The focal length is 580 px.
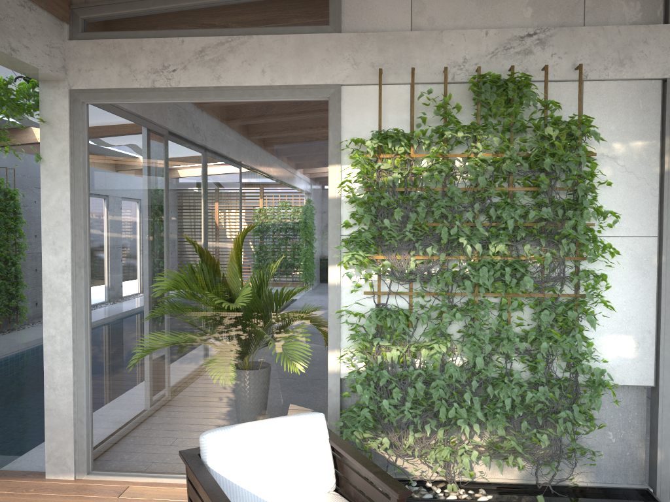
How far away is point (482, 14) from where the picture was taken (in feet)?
12.0

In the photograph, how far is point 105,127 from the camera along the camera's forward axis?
12.8 feet

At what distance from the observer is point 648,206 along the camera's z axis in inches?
142

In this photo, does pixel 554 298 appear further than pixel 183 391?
No

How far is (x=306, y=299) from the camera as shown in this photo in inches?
151

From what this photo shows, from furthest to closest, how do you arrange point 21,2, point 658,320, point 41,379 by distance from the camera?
point 41,379 → point 658,320 → point 21,2

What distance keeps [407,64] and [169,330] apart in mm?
2350

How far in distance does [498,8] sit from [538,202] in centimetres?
125

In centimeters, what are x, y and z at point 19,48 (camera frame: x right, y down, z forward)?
(-184, -119, 339)

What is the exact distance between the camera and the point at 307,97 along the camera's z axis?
375cm

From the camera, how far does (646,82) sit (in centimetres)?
357

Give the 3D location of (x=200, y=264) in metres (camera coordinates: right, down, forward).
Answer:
(-0.90, 0.09, 3.89)

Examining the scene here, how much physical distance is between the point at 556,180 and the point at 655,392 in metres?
1.50

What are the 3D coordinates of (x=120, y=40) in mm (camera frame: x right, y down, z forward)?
(-1412, -1386, 3823)

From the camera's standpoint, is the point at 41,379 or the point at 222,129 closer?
the point at 222,129

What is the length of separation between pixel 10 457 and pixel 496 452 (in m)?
3.72

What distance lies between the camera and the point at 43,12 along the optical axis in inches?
142

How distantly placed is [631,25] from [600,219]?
1191 millimetres

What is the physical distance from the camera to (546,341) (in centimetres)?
348

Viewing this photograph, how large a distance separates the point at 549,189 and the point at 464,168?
0.51 metres

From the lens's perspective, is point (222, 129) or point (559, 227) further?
point (222, 129)

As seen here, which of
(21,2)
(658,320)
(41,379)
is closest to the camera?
(21,2)

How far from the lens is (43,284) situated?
12.9 feet
